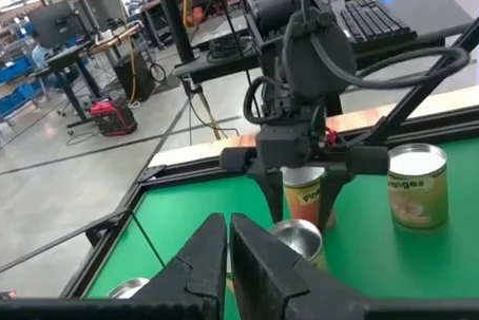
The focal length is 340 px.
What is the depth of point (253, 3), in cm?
38.3
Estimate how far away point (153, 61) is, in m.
4.684
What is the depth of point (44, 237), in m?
2.570
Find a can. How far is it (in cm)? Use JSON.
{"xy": [417, 174], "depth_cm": 40.3}
